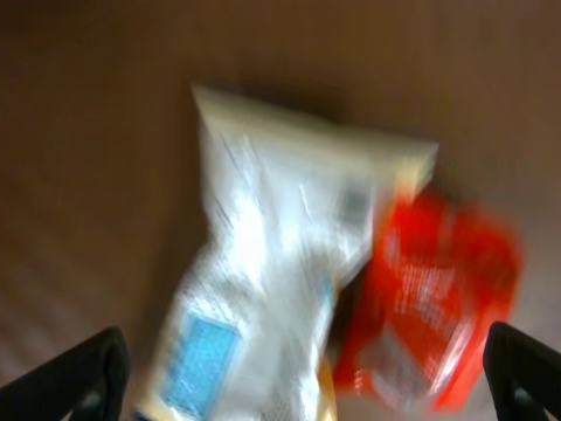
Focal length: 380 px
Q1. How far away from the viewer does the spot at pixel <279, 329> sit, in inches?
A1. 8.3 inches.

Q2. how far is it the spot at pixel <483, 310> to the spot at pixel <279, 329>
Give it in inches.
A2. 4.1 inches.

Q3. Depth check: which is nearer the camera, the spot at pixel <355, 38> or the spot at pixel <420, 263>?
A3. The spot at pixel <420, 263>.

Q4. Need depth of the spot at pixel <62, 244> from the camera. Give it in inches.
A4. 10.2 inches.

Q5. Now find how far the spot at pixel <62, 244> is from the spot at pixel <355, 38>. Give it in inches.
A5. 9.1 inches.

Q6. I want to know how far the spot at pixel <422, 273> is from the camera. Give it in inches.
A6. 6.9 inches.

Q7. How far is the spot at pixel <283, 177> from where the picture was taken, in inches?
A7. 7.4 inches.

